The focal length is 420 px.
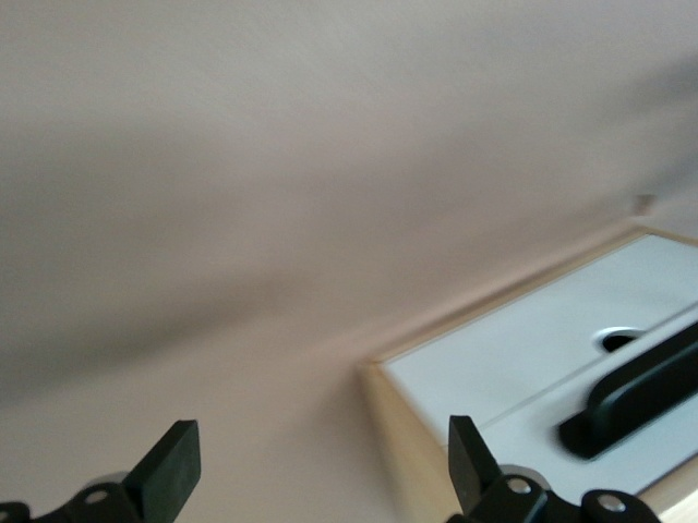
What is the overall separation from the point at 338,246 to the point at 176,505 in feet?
0.71

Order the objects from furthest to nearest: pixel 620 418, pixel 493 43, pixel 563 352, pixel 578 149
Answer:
pixel 578 149, pixel 563 352, pixel 493 43, pixel 620 418

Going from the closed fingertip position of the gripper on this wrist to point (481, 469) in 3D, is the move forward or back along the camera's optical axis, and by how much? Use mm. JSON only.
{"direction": "back", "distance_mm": 49}

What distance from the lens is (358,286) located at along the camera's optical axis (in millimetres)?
343

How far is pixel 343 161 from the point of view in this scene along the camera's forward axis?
29.9cm

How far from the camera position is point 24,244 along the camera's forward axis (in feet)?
0.79

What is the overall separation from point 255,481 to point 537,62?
42.4cm

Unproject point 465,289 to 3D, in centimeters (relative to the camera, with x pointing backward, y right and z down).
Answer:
(-39.0, 10.4, 2.1)

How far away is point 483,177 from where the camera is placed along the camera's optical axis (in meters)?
0.35

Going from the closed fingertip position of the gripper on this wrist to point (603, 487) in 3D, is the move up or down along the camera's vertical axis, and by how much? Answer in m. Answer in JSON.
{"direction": "down", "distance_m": 0.069}

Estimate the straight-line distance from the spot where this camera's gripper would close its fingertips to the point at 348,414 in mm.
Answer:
237

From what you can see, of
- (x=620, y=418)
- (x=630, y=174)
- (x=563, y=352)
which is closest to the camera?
(x=620, y=418)

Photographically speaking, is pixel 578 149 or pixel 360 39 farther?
pixel 578 149

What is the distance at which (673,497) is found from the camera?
233 mm

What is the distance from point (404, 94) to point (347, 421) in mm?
285

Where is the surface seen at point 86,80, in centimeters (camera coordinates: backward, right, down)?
(-22.6, -14.3, -10.0)

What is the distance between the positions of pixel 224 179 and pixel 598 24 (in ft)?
1.06

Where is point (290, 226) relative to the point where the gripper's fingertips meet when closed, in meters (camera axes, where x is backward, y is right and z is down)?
(-0.138, -0.034, -0.091)

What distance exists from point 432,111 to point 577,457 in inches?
9.91

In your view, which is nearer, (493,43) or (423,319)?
(493,43)

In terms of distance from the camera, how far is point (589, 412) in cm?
26.7

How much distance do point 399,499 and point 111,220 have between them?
1.273 feet

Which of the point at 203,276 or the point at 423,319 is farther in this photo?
the point at 423,319

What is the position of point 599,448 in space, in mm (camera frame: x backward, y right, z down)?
(-258, 152, 113)

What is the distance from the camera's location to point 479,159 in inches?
13.54

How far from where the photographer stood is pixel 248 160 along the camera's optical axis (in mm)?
274

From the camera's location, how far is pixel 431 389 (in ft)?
1.08
